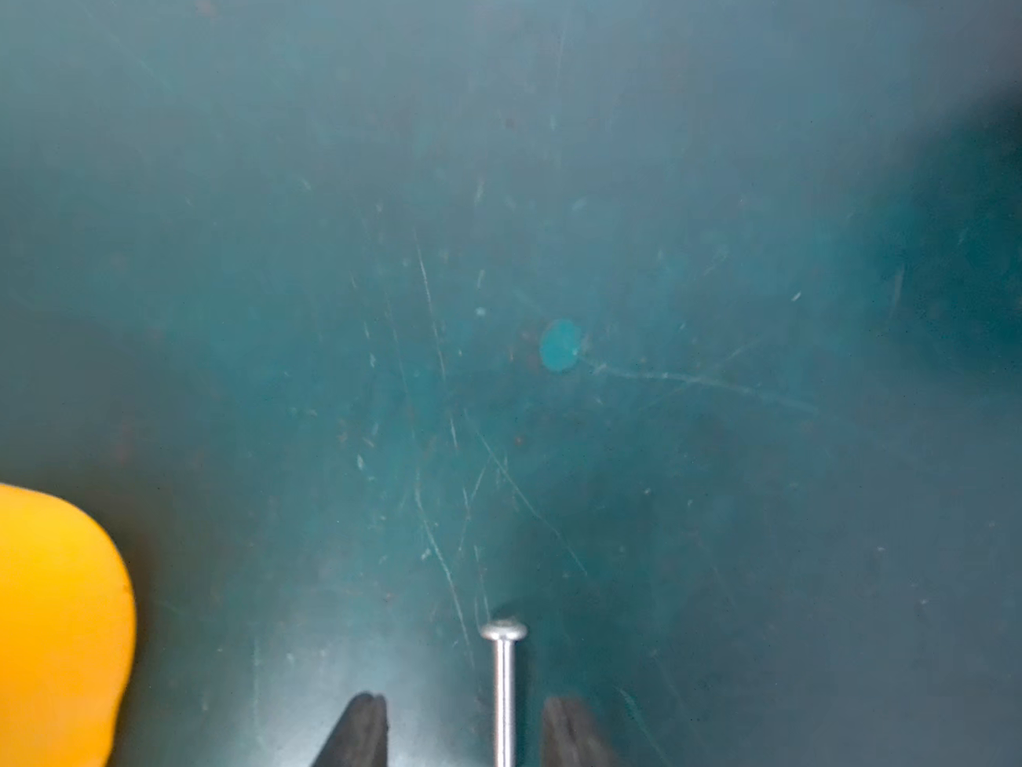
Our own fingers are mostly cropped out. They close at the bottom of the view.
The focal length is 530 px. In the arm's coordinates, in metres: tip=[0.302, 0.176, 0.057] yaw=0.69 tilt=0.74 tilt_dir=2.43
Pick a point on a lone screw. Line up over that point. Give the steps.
Lone screw: at (504, 703)
Spot straight below the gripper: (468, 687)
Offset right in the image ≈ 0.009 m
Offset up in the image ≈ -0.003 m
Image right, in the arm's axes = (cos(yaw), sin(yaw)) = (cos(0.69), sin(0.69)) = (0.771, 0.637)
Image up, in the arm's axes = (-sin(yaw), cos(yaw)) = (-0.637, 0.771)
Move = offset right × image right + offset up × image up = 0.009 × (0.771, 0.637) + (-0.003) × (-0.637, 0.771) = (0.009, 0.003) m
Target = tip + move = (0.302, 0.176) + (0.009, 0.003) = (0.311, 0.179) m
Distance to move = √(0.009² + 0.003²) = 0.009 m
Already lined up (within 0.02 m)? 0.009 < 0.02, so yes
